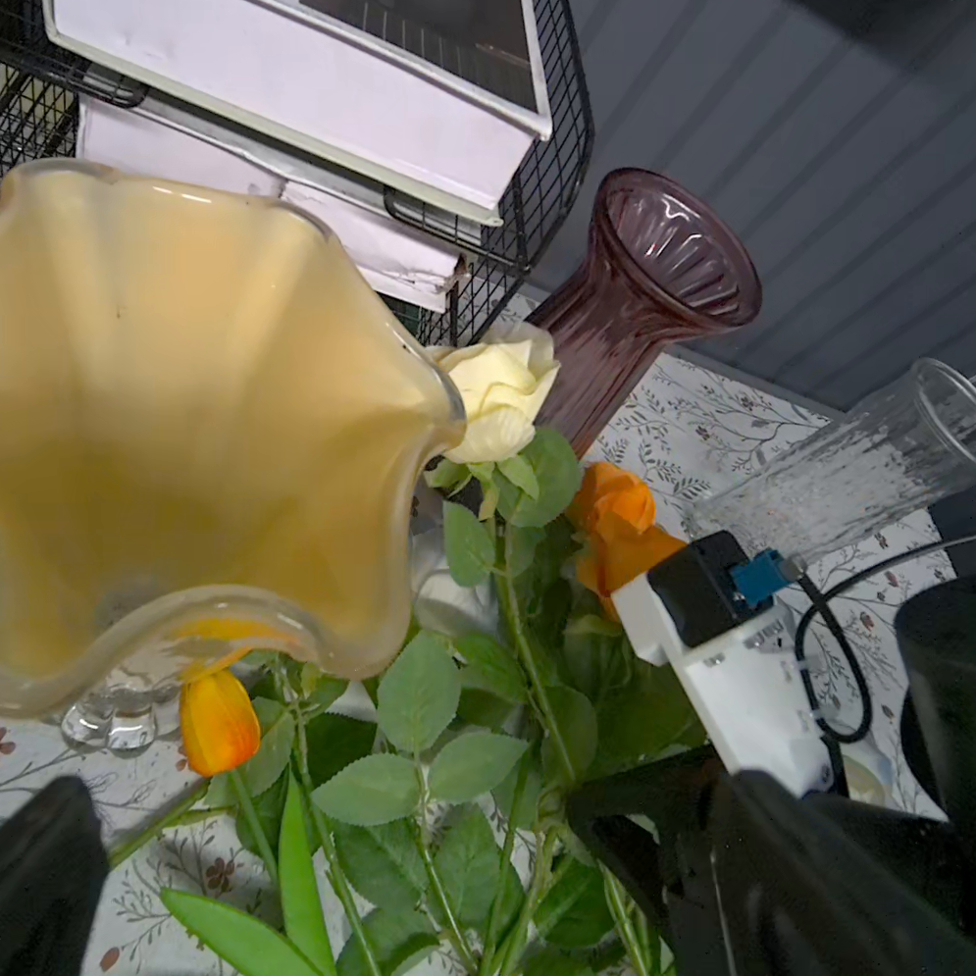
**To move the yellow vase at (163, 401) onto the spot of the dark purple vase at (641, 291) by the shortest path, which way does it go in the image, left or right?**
Right.

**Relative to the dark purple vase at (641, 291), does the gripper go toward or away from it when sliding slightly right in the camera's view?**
Toward.

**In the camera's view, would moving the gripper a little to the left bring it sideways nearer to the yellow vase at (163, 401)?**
Yes.

